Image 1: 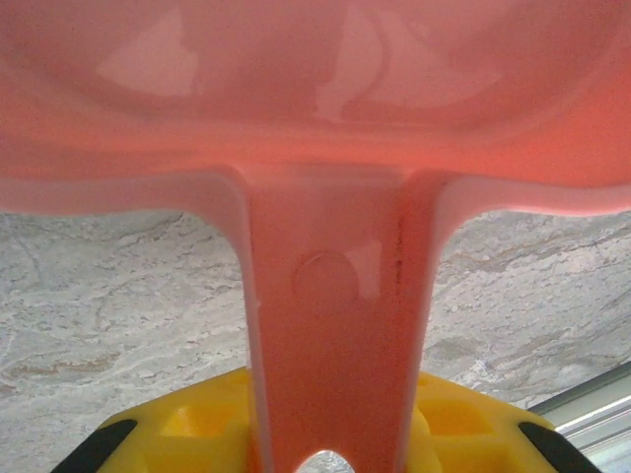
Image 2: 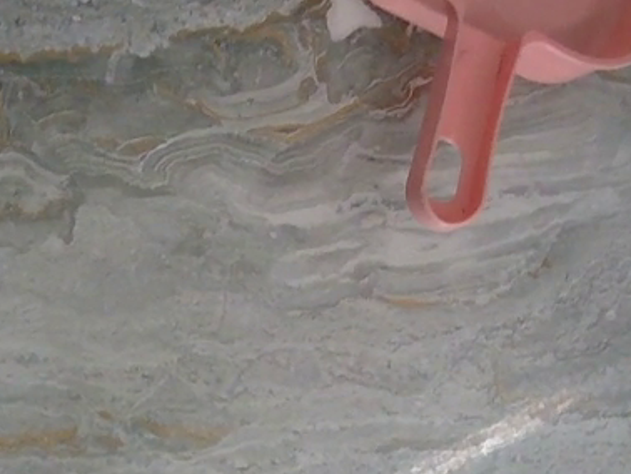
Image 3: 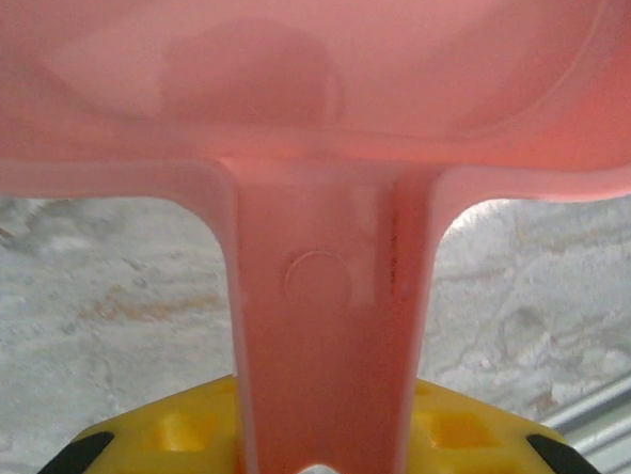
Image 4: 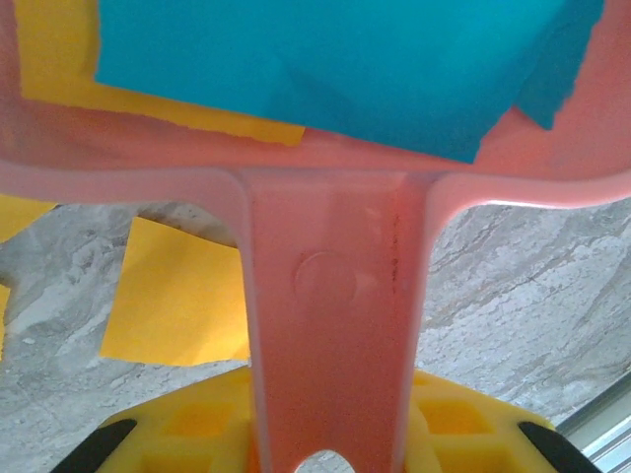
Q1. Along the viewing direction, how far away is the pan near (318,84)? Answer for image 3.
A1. Roughly 81 mm

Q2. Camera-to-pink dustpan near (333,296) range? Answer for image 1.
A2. Roughly 55 mm

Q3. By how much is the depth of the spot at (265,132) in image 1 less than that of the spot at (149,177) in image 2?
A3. 153 mm

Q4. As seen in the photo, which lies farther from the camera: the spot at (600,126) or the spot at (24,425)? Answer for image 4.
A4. The spot at (24,425)

